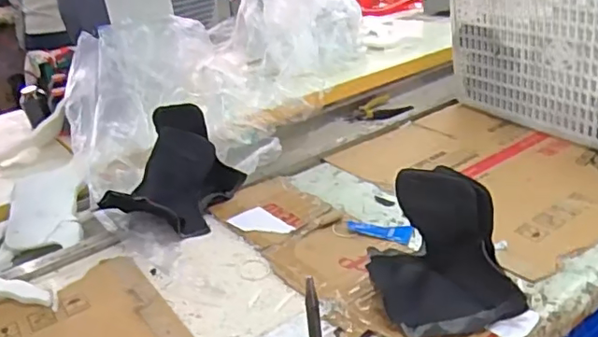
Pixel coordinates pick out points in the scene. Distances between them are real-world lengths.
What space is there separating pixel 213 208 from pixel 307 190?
17.4 cm

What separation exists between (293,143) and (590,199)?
0.60 meters

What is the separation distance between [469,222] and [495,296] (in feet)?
0.30

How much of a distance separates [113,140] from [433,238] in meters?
0.63

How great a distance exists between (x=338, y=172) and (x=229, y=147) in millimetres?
214

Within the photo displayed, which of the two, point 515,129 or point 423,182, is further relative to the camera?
point 515,129

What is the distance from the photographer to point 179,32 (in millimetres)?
1171

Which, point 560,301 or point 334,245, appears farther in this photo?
point 334,245

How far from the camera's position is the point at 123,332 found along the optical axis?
0.70 m

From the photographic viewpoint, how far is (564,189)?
94.0cm

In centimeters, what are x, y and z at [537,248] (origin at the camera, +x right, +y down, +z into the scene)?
(33.3, 11.2, 81.2)

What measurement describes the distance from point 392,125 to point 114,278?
0.66 meters

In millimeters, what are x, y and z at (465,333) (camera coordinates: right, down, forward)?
(187, 186, 651)

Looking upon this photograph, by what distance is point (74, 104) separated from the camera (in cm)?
107.9

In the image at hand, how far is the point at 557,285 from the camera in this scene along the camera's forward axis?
743 millimetres

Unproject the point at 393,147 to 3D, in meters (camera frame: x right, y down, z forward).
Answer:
(0.186, -0.040, 1.132)

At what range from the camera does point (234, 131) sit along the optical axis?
113.7 cm

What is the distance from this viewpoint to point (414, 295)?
0.70 meters

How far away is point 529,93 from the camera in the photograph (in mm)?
1145

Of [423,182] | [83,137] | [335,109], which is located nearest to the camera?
[423,182]

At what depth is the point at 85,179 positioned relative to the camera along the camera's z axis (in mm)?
988

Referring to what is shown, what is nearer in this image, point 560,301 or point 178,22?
point 560,301

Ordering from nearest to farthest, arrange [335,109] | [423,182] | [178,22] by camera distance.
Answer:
[423,182] < [178,22] < [335,109]
